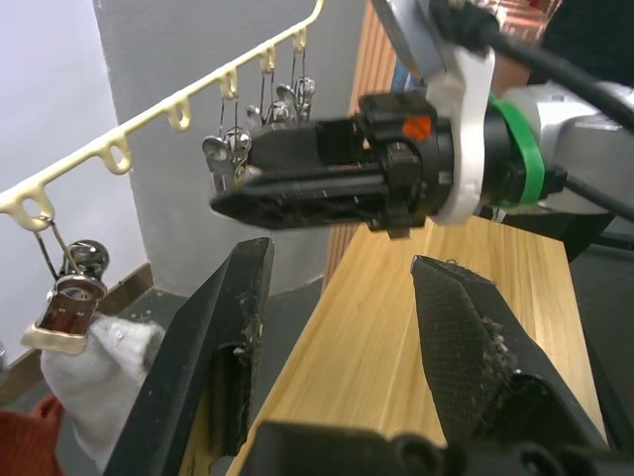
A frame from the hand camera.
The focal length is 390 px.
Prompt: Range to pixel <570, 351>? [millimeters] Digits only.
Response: 376

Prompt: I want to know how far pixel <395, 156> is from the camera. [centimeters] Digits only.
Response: 14.5

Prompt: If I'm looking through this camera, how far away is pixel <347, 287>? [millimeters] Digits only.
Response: 444

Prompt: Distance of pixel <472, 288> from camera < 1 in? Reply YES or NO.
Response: NO

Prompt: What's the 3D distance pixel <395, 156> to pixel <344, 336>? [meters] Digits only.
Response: 0.273

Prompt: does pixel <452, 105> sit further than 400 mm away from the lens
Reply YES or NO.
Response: NO

